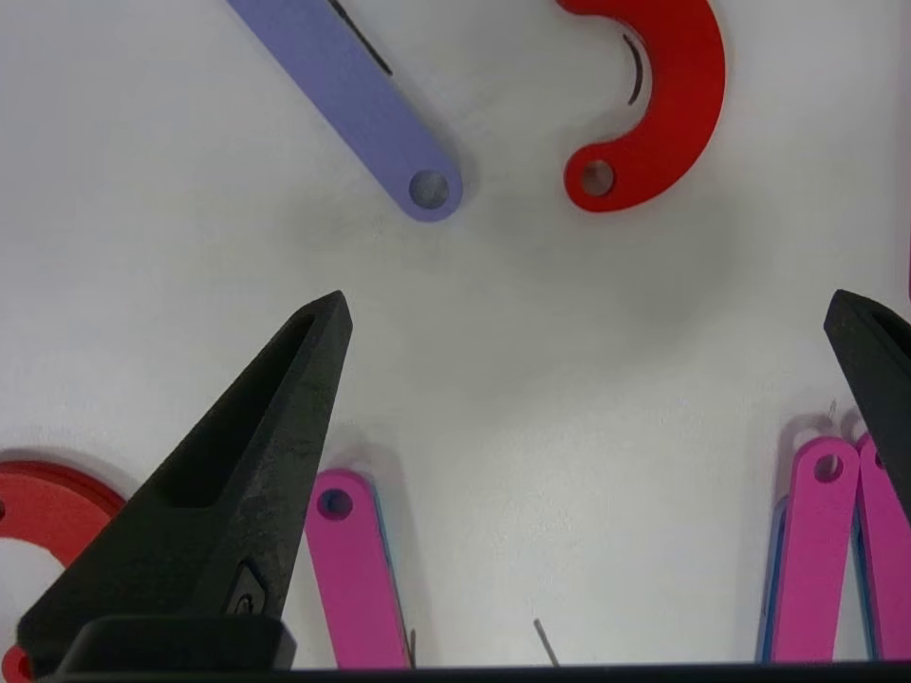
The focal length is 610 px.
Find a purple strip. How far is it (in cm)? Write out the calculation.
Position in the image: (327, 60)
Edge pixels: (326, 118), (383, 71)
Span in pixels = √((383 - 326)² + (118 - 71)²) = 74 px
Actual span ≈ 1.8 cm
Distance = focal length × actual span / span in pixels = 610 × 1.8 / 74 = 14.8 cm
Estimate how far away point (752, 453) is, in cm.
19.2
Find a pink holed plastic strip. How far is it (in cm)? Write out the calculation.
Position in the image: (352, 570)
Edge pixels: (317, 580), (389, 564)
Span in pixels = √((389 - 317)² + (580 - 564)²) = 74 px
Actual span ≈ 2.1 cm
Distance = focal length × actual span / span in pixels = 610 × 2.1 / 74 = 17.3 cm
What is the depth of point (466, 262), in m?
0.17
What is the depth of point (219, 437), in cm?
8.4
